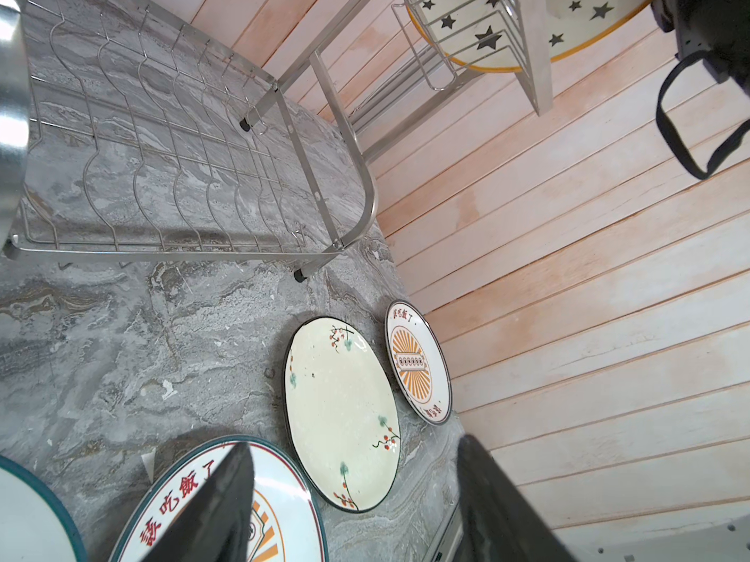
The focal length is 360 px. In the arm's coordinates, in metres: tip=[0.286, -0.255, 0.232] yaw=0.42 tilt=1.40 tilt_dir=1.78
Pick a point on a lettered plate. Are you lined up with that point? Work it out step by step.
Lettered plate: at (286, 527)
Going straight down, the gripper lands: below the picture
Error right in the picture ≈ 0.155 m
Error up in the picture ≈ 0.038 m
Picture right, in the arm's axes = (cos(yaw), sin(yaw)) = (cos(0.42), sin(0.42)) = (0.913, 0.408)
Picture up, in the arm's axes = (-sin(yaw), cos(yaw)) = (-0.408, 0.913)
Move = error right · picture right + error up · picture up = 0.155 · (0.913, 0.408) + 0.038 · (-0.408, 0.913) = (0.126, 0.098) m
New position = tip + move = (0.286, -0.255) + (0.126, 0.098) = (0.412, -0.157) m
Length of the move = √(0.126² + 0.098²) = 0.160 m
Lined up (within 0.02 m)? 0.160 ≥ 0.02, so no
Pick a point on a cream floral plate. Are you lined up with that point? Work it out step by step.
Cream floral plate: at (339, 397)
Going straight down, the gripper lands: below the picture
Error right in the picture ≈ 0.213 m
Error up in the picture ≈ 0.166 m
Picture right, in the arm's axes = (cos(yaw), sin(yaw)) = (cos(0.42), sin(0.42)) = (0.913, 0.408)
Picture up, in the arm's axes = (-sin(yaw), cos(yaw)) = (-0.408, 0.913)
Move = error right · picture right + error up · picture up = 0.213 · (0.913, 0.408) + 0.166 · (-0.408, 0.913) = (0.127, 0.238) m
New position = tip + move = (0.286, -0.255) + (0.127, 0.238) = (0.413, -0.017) m
Length of the move = √(0.127² + 0.238²) = 0.270 m
Lined up (within 0.02 m)? 0.270 ≥ 0.02, so no
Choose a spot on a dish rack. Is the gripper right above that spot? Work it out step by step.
Dish rack: at (122, 169)
Going straight down, the gripper lands: below the picture
Error right in the picture ≈ -0.090 m
Error up in the picture ≈ 0.254 m
Picture right, in the arm's axes = (cos(yaw), sin(yaw)) = (cos(0.42), sin(0.42)) = (0.913, 0.408)
Picture up, in the arm's axes = (-sin(yaw), cos(yaw)) = (-0.408, 0.913)
Move = error right · picture right + error up · picture up = -0.090 · (0.913, 0.408) + 0.254 · (-0.408, 0.913) = (-0.186, 0.195) m
New position = tip + move = (0.286, -0.255) + (-0.186, 0.195) = (0.100, -0.060) m
Length of the move = √((-0.186)² + 0.195²) = 0.269 m
Lined up (within 0.02 m)? 0.269 ≥ 0.02, so no
